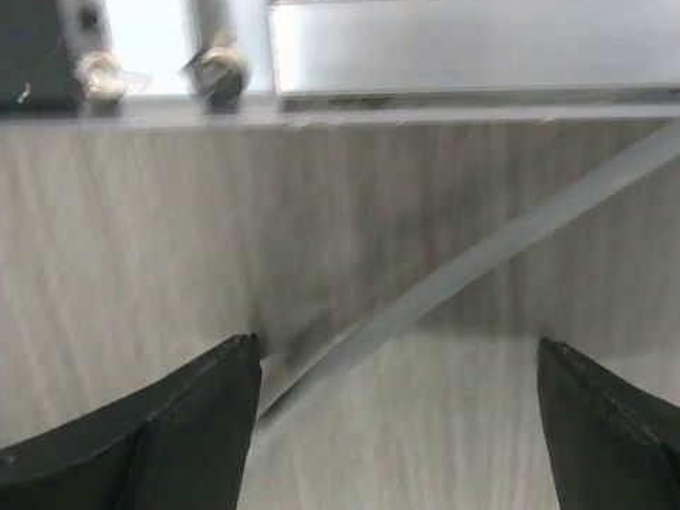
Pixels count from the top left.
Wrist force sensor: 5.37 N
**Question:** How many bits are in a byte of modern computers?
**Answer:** Eight bits

**Question:** does the aluminium rail seen at <601, 41> sit further than 2.4 inches away from the lens
Return a boolean.
**Answer:** true

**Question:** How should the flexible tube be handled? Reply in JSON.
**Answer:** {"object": "flexible tube", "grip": "gentle", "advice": "Close the fingers slowly around it and avoid kinking or pulling hard."}

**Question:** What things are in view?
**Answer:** A pale tube, a silver metal bar, two screw-like metal fittings and two dark gripper fingers are in view over a grey, wood-grain surface.

**Question:** Depth reading at the point at <121, 90>? Answer in a sentence.
**Answer:** The depth is 5.8 inches.

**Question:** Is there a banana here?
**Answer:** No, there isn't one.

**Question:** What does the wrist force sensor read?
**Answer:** 5.37 N

